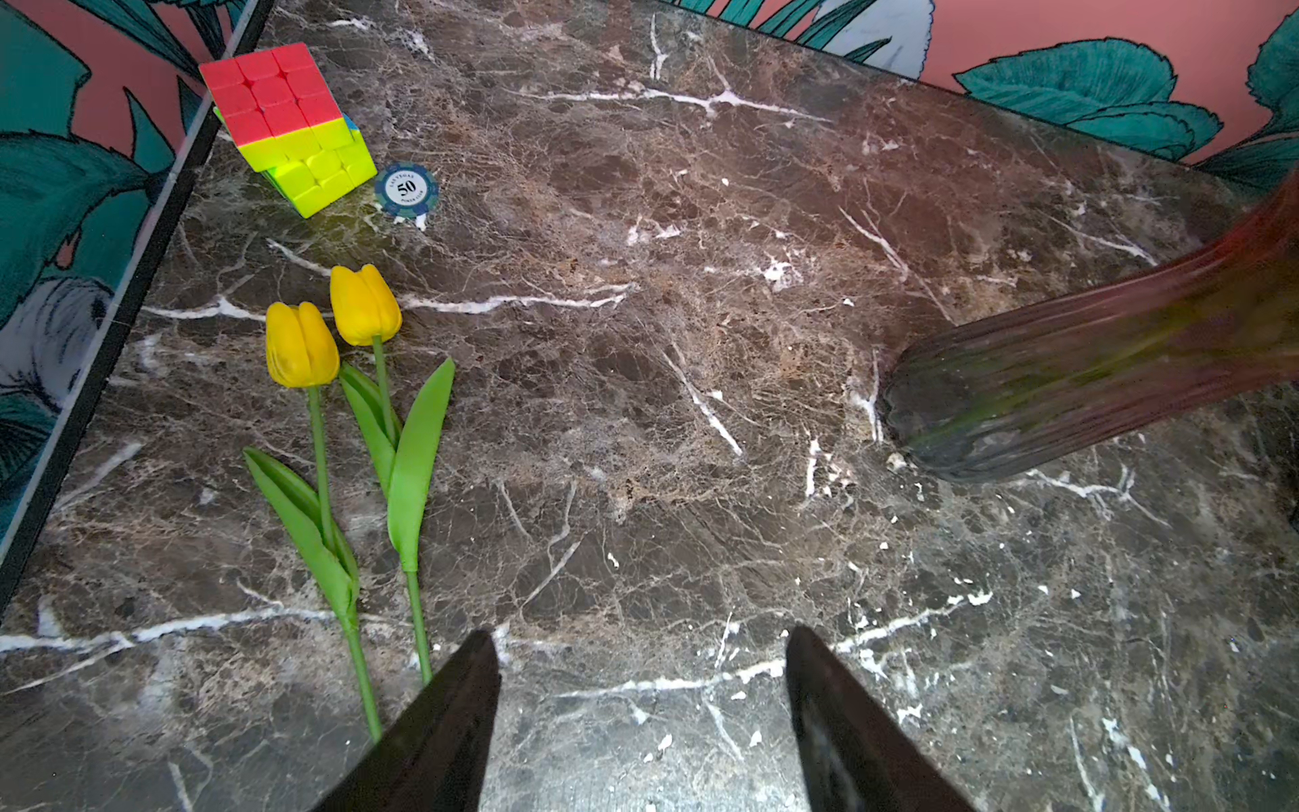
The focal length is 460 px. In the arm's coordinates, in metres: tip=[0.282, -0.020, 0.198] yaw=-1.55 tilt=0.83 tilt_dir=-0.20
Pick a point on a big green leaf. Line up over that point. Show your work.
Big green leaf: pixel (331, 562)
Spot straight below the gripper: (565, 595)
Gap right in the image ≈ -0.121 m
Gap up in the image ≈ 0.019 m
Image right, in the arm's axes = (cos(yaw), sin(yaw)) = (cos(-1.55), sin(-1.55)) = (0.021, -1.000)
Image up, in the arm's axes = (-sin(yaw), cos(yaw)) = (1.000, 0.021)
Move = gap right × image right + gap up × image up = -0.121 × (0.021, -1.000) + 0.019 × (1.000, 0.021) = (0.016, 0.121) m
Goal = tip + move = (0.282, -0.020) + (0.016, 0.121) = (0.298, 0.101) m
Distance to move = √(0.016² + 0.121²) = 0.122 m
Lined up already (within 0.02 m)? 0.122 ≥ 0.02, so no
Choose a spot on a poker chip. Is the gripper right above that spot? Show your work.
Poker chip: pixel (403, 187)
Spot straight below the gripper: (565, 595)
Gap right in the image ≈ -0.122 m
Gap up in the image ≈ 0.246 m
Image right, in the arm's axes = (cos(yaw), sin(yaw)) = (cos(-1.55), sin(-1.55)) = (0.021, -1.000)
Image up, in the arm's axes = (-sin(yaw), cos(yaw)) = (1.000, 0.021)
Move = gap right × image right + gap up × image up = -0.122 × (0.021, -1.000) + 0.246 × (1.000, 0.021) = (0.243, 0.127) m
Goal = tip + move = (0.282, -0.020) + (0.243, 0.127) = (0.525, 0.107) m
Distance to move = √(0.243² + 0.127²) = 0.274 m
Lined up (within 0.02 m)? 0.274 ≥ 0.02, so no
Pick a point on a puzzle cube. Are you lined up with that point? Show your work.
Puzzle cube: pixel (295, 137)
Spot straight below the gripper: (565, 595)
Gap right in the image ≈ -0.163 m
Gap up in the image ≈ 0.226 m
Image right, in the arm's axes = (cos(yaw), sin(yaw)) = (cos(-1.55), sin(-1.55)) = (0.021, -1.000)
Image up, in the arm's axes = (-sin(yaw), cos(yaw)) = (1.000, 0.021)
Move = gap right × image right + gap up × image up = -0.163 × (0.021, -1.000) + 0.226 × (1.000, 0.021) = (0.223, 0.168) m
Goal = tip + move = (0.282, -0.020) + (0.223, 0.168) = (0.505, 0.148) m
Distance to move = √(0.223² + 0.168²) = 0.279 m
Lined up (within 0.02 m)? 0.279 ≥ 0.02, so no
